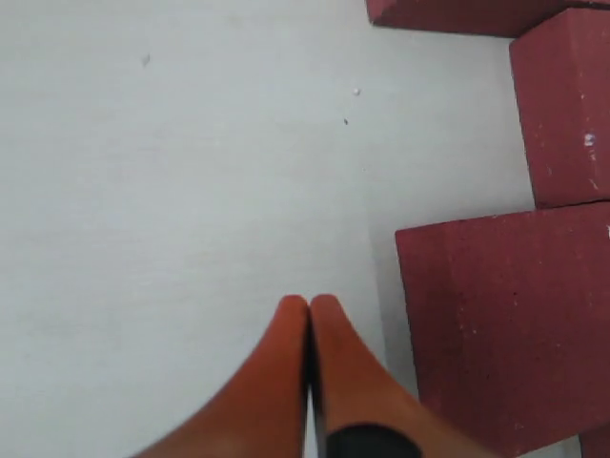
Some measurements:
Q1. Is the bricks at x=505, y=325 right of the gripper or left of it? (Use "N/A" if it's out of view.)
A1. The lateral correction needed for the bricks at x=505, y=325 is to the right.

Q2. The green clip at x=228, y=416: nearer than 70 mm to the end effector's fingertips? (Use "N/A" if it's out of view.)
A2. N/A

